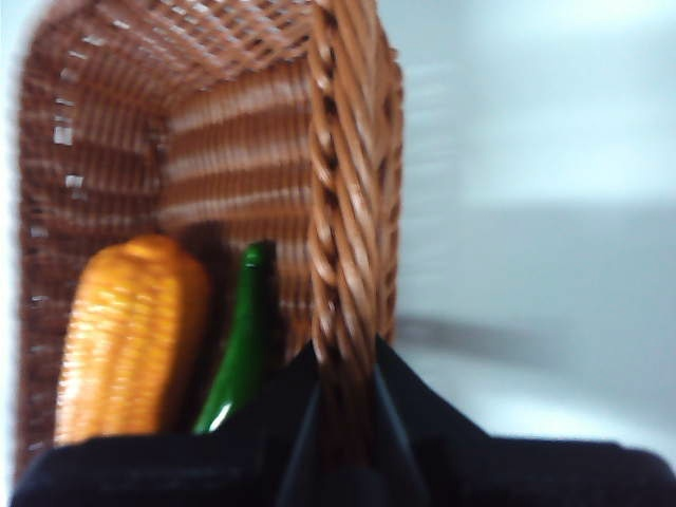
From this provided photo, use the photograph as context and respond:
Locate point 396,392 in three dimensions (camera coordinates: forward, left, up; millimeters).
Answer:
(97, -10, -28)

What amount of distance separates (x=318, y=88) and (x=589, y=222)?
0.385 ft

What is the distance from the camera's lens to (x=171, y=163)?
0.824 feet

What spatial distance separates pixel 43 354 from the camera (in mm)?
219

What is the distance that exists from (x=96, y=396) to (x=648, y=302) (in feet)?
0.697

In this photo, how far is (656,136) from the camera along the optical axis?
0.166 metres

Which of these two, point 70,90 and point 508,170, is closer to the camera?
point 508,170

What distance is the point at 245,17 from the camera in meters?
0.193

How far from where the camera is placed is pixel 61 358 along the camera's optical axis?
0.225 m

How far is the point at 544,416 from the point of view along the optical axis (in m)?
0.177

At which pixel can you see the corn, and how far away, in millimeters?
(128, 338), 198 millimeters

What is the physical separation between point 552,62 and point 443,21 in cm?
5.3

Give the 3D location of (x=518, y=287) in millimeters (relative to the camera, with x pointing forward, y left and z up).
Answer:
(185, -67, -14)

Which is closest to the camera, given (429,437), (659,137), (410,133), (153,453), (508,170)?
(153,453)

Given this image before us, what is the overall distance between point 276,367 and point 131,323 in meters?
0.063

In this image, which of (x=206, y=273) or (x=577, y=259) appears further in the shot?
(x=206, y=273)

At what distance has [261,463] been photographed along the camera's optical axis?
64 millimetres

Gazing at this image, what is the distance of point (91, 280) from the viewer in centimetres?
20.4
